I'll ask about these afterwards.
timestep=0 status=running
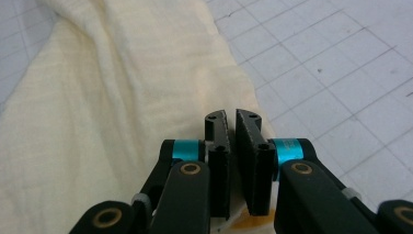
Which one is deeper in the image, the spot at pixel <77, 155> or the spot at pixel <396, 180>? The spot at pixel <77, 155>.
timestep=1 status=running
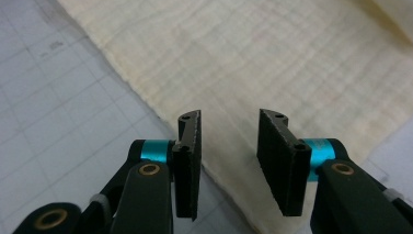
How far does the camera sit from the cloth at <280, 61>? 13.6 cm.
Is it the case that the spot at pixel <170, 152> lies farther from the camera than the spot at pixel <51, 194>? Nope.
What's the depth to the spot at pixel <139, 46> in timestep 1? 14.8 cm.
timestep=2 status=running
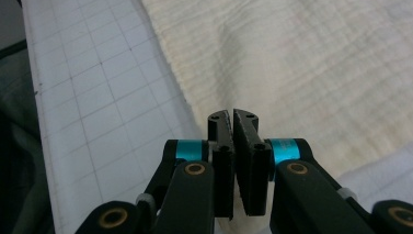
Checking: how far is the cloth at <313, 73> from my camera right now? 14.0 cm.
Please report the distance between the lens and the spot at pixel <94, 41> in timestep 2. 18.5 cm.
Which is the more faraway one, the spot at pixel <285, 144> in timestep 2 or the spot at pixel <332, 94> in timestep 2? The spot at pixel <332, 94> in timestep 2.
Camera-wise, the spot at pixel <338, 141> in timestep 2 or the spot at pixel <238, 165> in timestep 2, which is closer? The spot at pixel <238, 165> in timestep 2.
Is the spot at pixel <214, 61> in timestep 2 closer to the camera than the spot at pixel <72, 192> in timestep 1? Nope.
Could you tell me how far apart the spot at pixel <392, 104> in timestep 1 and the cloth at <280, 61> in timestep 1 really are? 5.9 cm.
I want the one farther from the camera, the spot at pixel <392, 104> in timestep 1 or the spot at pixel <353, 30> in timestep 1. The spot at pixel <353, 30> in timestep 1.
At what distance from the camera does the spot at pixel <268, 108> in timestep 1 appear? 12.2 cm.
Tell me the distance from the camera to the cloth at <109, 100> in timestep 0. 12.0 cm.
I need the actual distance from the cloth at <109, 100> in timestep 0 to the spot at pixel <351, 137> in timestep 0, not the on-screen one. 11.9 cm.
